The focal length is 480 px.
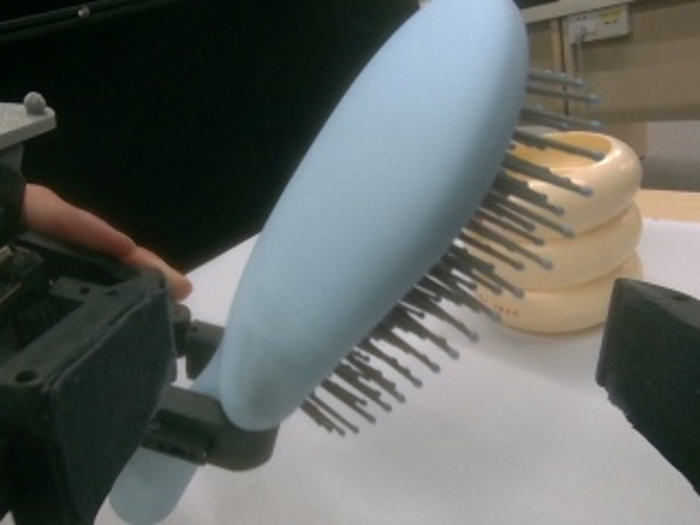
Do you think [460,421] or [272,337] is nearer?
[272,337]

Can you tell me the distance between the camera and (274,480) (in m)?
0.255

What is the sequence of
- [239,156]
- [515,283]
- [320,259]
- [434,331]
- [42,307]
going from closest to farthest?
1. [320,259]
2. [42,307]
3. [515,283]
4. [434,331]
5. [239,156]

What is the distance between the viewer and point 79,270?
0.558ft

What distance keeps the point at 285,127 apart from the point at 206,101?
0.260 m

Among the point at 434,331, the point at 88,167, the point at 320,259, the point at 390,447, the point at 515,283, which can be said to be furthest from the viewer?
the point at 88,167

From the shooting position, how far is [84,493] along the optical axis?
0.202ft

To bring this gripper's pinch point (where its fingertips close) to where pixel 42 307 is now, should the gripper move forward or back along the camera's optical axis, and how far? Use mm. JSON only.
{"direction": "forward", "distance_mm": 46}

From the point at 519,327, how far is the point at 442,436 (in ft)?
0.302

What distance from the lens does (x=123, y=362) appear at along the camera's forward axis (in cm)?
7.1

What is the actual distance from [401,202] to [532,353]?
0.767 ft

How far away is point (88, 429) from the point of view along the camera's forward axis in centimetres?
6.2

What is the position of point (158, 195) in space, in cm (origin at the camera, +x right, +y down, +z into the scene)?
(-52.6, -18.4, 129.5)

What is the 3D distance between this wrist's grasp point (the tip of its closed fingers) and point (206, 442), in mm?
73

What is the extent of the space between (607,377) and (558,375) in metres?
0.192

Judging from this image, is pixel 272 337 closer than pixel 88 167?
Yes

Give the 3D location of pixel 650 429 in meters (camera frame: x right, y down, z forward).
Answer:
(0.052, 0.029, 0.083)

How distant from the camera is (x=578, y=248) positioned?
0.865 ft

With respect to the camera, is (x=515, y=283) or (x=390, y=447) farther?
(x=515, y=283)

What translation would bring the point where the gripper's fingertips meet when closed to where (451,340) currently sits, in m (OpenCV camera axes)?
(0.061, 0.045, 0.207)

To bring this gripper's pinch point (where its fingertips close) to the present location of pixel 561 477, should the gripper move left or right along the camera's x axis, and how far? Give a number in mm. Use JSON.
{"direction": "right", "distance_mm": 88}

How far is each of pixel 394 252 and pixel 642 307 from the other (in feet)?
0.145

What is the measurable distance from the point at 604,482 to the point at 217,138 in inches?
52.99

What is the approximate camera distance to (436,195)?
0.087 m

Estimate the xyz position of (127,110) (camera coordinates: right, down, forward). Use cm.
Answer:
(-57.2, -39.2, 120.9)

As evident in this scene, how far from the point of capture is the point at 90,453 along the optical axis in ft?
0.206

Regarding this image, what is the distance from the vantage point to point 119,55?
117.8 centimetres
